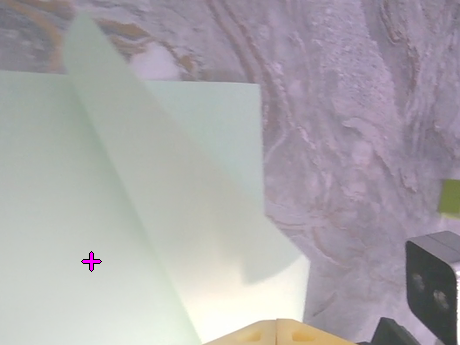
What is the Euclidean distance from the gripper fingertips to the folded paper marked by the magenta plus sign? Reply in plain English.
The distance separating the folded paper marked by the magenta plus sign from the fingertips is 5.9cm.

